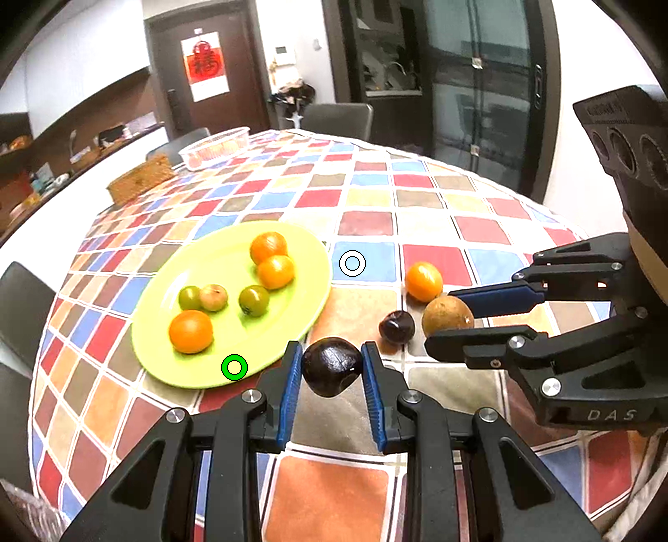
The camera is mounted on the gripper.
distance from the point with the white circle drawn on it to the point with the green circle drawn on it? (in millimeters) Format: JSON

{"value_mm": 154}

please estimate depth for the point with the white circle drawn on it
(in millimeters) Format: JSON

{"value_mm": 262}

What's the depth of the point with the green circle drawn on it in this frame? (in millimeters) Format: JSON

{"value_mm": 169}

